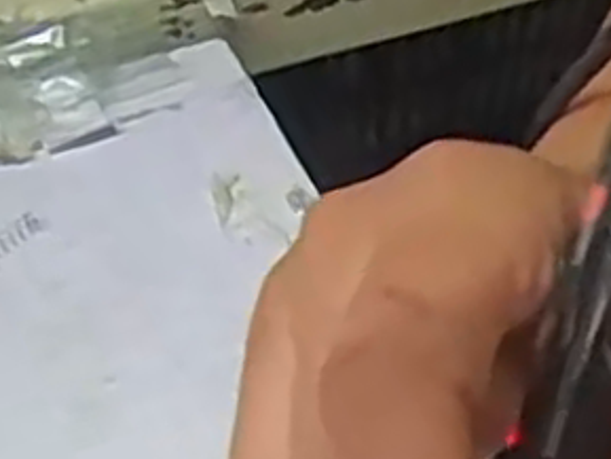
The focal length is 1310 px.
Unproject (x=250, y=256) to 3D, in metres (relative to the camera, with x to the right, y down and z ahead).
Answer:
(-0.015, 0.007, 0.356)

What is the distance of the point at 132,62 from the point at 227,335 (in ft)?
0.36

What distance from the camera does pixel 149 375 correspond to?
1.081 feet

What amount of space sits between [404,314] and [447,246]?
0.01m

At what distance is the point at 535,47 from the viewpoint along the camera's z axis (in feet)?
1.66

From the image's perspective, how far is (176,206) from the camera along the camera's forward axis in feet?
1.21

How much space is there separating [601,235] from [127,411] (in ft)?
0.52

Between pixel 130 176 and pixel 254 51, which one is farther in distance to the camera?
pixel 254 51

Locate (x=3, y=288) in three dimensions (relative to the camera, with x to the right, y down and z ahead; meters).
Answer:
(-0.079, 0.016, 0.349)

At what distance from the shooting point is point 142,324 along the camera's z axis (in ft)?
1.11

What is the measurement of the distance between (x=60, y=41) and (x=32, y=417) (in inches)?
5.05

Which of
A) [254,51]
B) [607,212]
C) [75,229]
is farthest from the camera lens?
[254,51]

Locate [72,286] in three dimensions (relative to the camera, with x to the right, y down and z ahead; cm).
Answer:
(-6.1, 1.5, 34.8)

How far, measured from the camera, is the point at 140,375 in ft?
1.08

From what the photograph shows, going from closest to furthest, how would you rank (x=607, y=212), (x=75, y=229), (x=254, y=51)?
(x=607, y=212) → (x=75, y=229) → (x=254, y=51)

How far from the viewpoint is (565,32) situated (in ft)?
1.66

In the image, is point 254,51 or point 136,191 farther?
point 254,51

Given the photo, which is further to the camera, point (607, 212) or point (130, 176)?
point (130, 176)

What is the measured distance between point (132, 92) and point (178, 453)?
0.419 ft

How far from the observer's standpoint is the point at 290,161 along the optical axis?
0.38 meters

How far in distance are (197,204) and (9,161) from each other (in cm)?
5.6

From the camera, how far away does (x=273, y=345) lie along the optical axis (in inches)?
8.52

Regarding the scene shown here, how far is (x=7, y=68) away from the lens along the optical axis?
396 millimetres
